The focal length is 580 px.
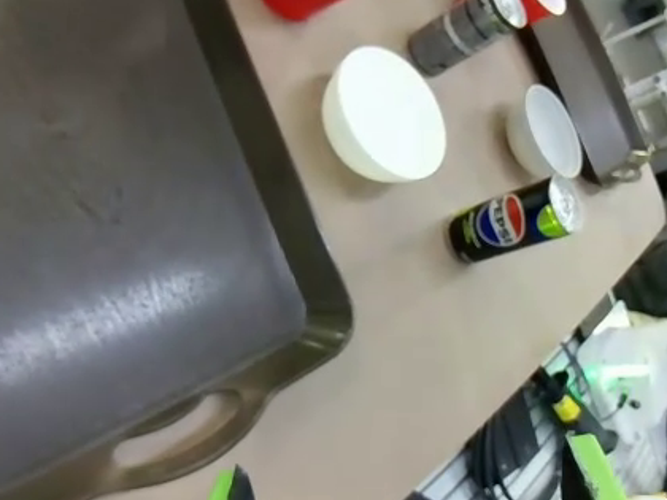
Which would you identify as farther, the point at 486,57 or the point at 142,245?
the point at 486,57

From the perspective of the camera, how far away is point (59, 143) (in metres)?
0.31

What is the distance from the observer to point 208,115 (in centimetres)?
38.5

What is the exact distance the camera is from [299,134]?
433mm

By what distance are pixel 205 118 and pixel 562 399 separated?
629 mm

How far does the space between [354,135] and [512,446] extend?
0.48 metres

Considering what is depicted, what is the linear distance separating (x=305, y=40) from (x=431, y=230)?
196mm

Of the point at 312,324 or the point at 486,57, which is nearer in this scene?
the point at 312,324

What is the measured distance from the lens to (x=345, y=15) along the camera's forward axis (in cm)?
50.6

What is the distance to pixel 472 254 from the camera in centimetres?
49.4

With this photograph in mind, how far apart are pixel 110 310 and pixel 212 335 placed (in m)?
0.07

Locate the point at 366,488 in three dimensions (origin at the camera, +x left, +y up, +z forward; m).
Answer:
(-0.021, -0.166, 0.379)

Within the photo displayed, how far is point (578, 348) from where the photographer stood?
0.91 m

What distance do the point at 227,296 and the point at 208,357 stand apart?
0.04m

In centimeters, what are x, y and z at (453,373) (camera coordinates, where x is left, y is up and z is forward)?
(-9.8, -10.3, 46.2)

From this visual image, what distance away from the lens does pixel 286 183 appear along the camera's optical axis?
1.276 feet

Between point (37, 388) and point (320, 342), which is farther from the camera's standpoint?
point (320, 342)

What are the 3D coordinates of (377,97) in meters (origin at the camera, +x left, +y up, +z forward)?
(-0.033, 0.118, 0.436)

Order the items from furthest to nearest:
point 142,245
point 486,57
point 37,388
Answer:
point 486,57
point 142,245
point 37,388

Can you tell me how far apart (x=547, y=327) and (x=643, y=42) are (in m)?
4.25

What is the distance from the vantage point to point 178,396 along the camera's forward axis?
323mm

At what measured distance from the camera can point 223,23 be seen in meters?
0.38

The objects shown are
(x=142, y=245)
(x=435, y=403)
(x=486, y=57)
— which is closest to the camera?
(x=142, y=245)
